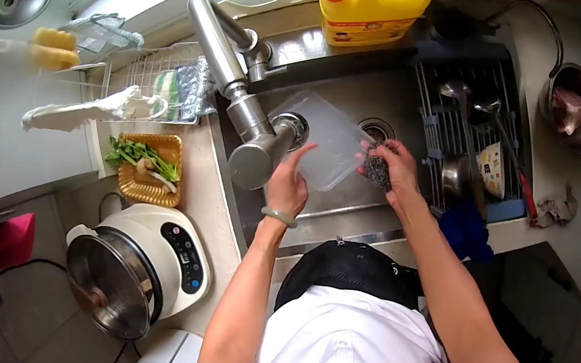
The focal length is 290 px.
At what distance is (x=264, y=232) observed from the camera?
46.2 centimetres

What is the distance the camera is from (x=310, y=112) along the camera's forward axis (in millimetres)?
584

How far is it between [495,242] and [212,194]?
62.1 cm

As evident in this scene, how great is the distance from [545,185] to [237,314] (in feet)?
2.247

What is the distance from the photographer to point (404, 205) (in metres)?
0.420

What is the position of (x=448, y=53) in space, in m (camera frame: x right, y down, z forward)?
(0.316, -0.282, 0.494)

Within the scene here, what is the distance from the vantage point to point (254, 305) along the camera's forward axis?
15.48 inches

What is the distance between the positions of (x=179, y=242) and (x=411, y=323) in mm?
460

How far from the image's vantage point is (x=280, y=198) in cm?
47.5

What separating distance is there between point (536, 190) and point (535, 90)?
9.11 inches

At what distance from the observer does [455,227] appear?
0.491m

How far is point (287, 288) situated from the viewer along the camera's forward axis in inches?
17.73

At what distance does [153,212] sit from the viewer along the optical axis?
53.6 centimetres

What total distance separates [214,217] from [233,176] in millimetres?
439

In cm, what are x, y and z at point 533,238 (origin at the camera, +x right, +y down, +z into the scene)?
(57.2, 11.2, 49.1)

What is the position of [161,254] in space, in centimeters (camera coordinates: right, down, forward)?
(-26.0, 13.7, 52.0)

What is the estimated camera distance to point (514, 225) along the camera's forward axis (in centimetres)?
49.7

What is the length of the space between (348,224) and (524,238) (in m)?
0.466
